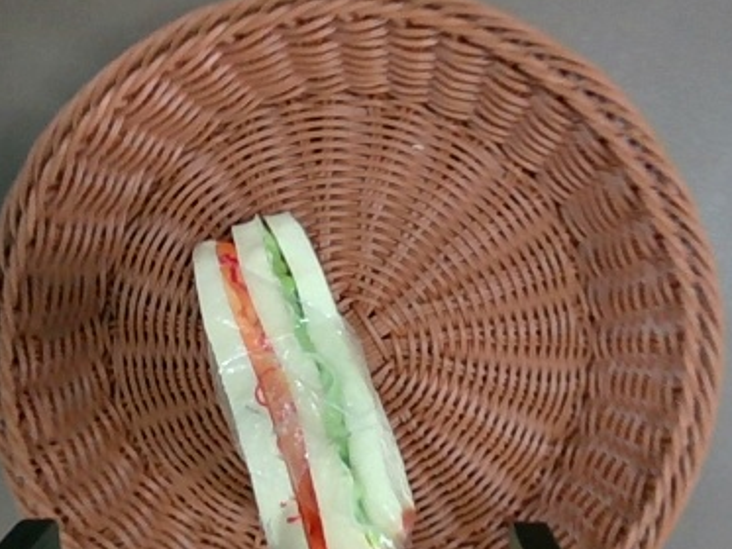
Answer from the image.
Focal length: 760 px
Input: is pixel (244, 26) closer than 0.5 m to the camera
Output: Yes
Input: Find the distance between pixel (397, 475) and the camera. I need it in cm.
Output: Roughly 26.0 cm from the viewpoint.
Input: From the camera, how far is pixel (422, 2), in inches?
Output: Its depth is about 11.1 in.
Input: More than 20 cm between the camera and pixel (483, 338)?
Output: Yes
